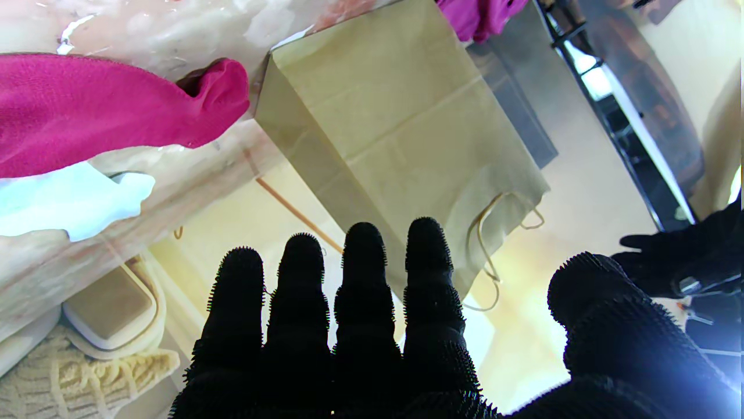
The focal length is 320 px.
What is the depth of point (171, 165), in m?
0.311
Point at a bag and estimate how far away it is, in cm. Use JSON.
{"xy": [401, 134], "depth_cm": 29.8}
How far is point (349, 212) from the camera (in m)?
0.319
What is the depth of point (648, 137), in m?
1.264
